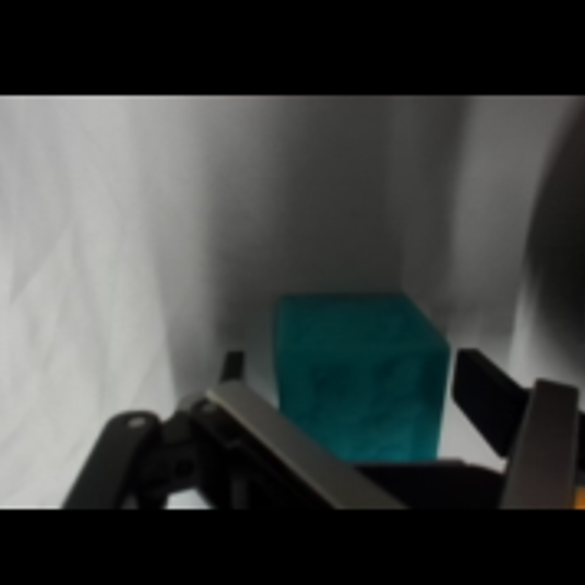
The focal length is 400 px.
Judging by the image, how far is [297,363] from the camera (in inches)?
5.22

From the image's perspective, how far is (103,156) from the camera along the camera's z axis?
156 millimetres

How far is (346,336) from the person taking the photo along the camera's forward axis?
5.54 inches

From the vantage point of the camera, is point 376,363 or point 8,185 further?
point 8,185

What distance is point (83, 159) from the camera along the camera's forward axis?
0.513 ft

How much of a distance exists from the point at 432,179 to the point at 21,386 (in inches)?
8.22

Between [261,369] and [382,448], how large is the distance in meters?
0.07

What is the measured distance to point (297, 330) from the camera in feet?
0.48

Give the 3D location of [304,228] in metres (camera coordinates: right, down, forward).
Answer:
(0.004, -0.026, 0.166)

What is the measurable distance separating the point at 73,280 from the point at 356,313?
123 millimetres

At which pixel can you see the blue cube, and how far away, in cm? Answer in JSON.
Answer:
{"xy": [359, 376], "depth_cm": 13.4}

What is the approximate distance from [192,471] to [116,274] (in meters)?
0.10

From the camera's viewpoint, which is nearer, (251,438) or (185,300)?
(251,438)

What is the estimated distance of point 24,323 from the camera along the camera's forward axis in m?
0.18

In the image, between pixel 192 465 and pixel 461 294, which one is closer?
pixel 192 465

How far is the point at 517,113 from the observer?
155 millimetres

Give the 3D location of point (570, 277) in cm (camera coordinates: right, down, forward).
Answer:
(11.6, -0.6, 17.4)

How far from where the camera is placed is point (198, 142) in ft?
0.51
